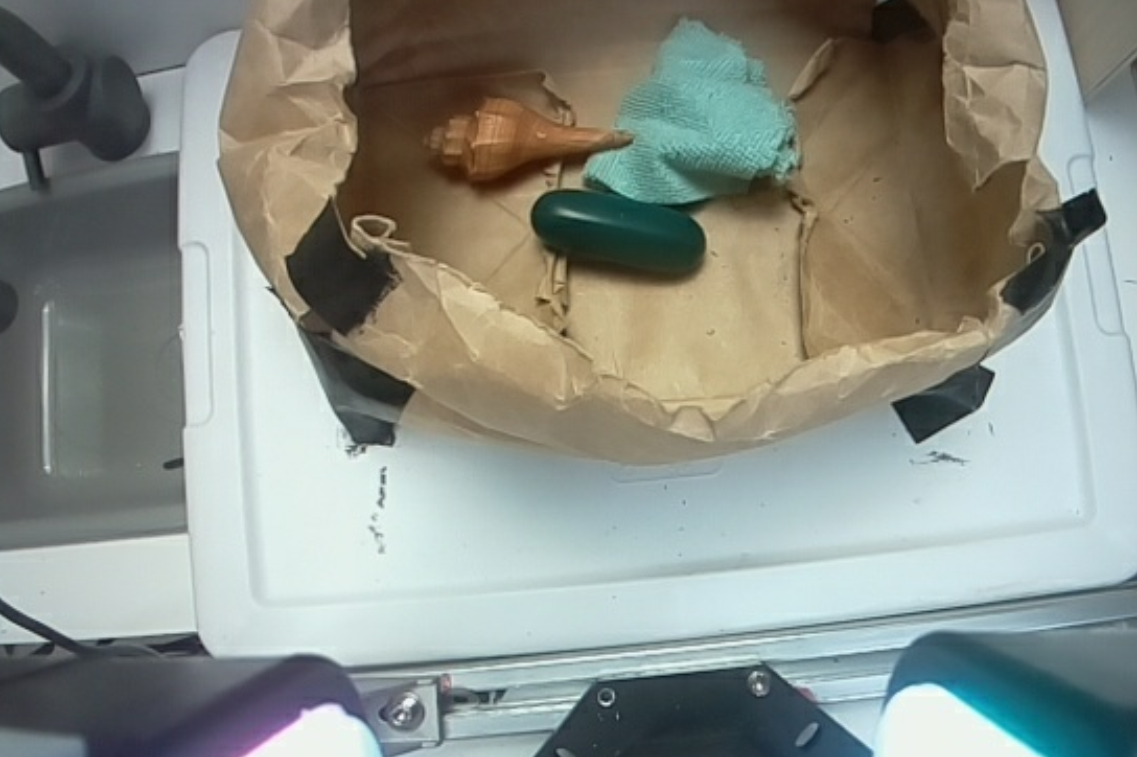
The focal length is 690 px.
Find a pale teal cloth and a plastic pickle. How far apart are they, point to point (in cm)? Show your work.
Pale teal cloth: pixel (699, 128), depth ≈ 27.3 cm
Plastic pickle: pixel (619, 233), depth ≈ 27.5 cm
Difference across the image ≈ 5.3 cm
Depth difference = 27.5 − 27.3 = 0.2 cm
Straight-line distance = √(difference across the image² + depth difference²) = √(5.3² + 0.2²) = 5.3 cm
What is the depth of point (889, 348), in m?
0.168
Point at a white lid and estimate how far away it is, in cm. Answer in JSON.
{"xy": [699, 528], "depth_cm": 28.6}
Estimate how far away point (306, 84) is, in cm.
19.7
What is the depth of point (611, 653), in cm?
28.3
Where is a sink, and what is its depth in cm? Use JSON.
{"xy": [65, 362], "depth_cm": 36.6}
